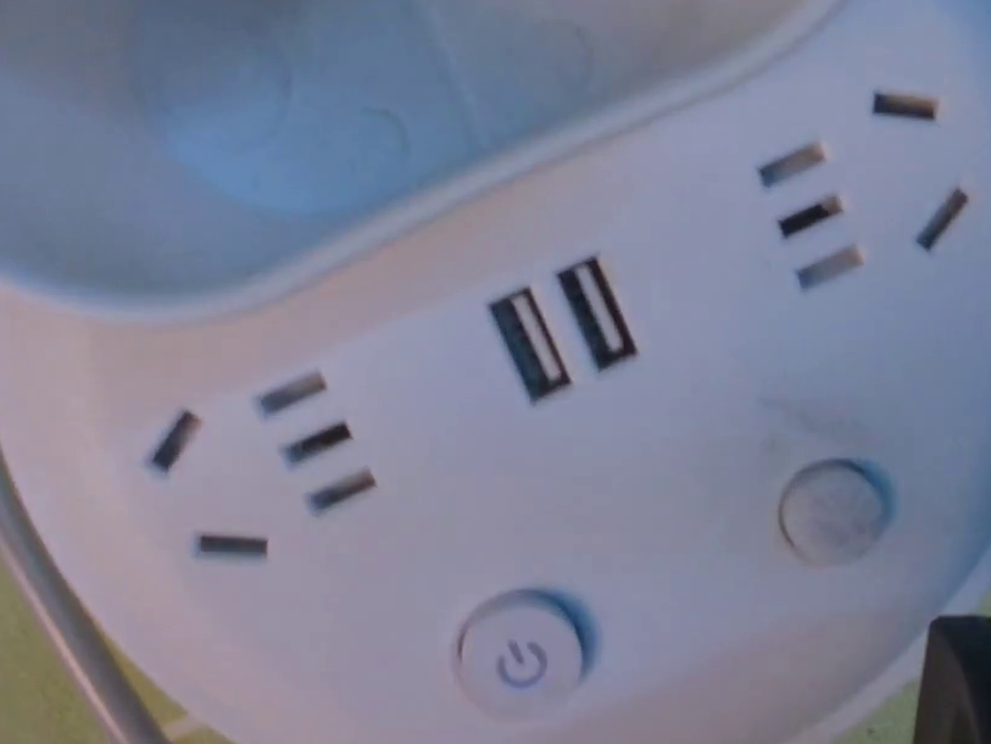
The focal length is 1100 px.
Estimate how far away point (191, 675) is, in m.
0.138
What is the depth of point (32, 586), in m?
0.161
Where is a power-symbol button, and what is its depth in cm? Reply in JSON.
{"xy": [522, 664], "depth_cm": 13.9}
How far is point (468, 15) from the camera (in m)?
0.126
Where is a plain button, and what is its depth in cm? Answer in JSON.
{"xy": [835, 511], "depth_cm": 13.9}
